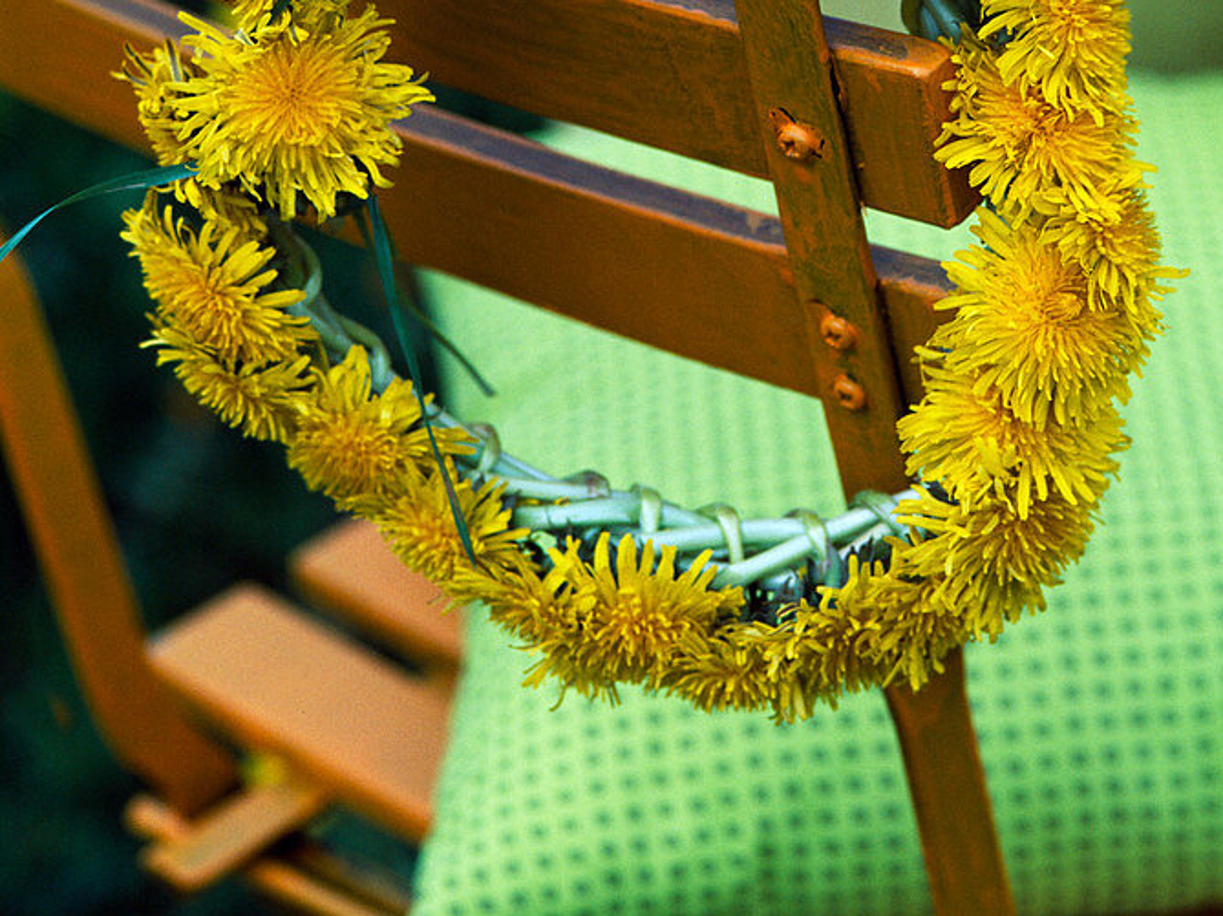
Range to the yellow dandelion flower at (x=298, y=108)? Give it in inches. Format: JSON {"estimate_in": 21.3}
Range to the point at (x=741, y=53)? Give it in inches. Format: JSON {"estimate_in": 21.2}
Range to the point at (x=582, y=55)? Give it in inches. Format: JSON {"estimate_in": 22.1}
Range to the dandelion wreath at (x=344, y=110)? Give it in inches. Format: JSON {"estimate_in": 21.4}
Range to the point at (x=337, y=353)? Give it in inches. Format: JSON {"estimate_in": 23.6}
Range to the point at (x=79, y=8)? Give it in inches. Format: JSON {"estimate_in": 26.8}
